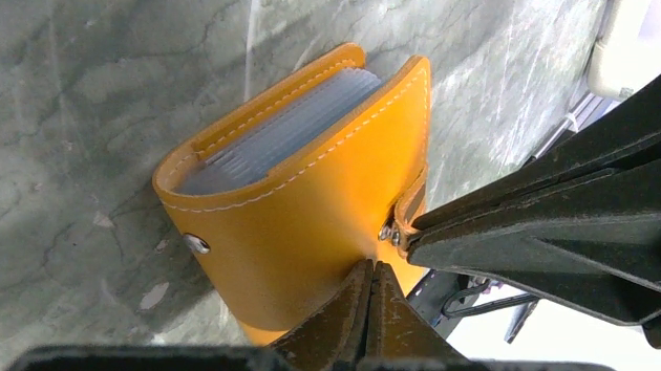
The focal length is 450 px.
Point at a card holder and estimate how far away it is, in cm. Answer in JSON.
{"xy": [278, 226], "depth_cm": 10.5}
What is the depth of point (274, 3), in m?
0.108
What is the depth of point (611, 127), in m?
0.121
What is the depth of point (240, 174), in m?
0.103
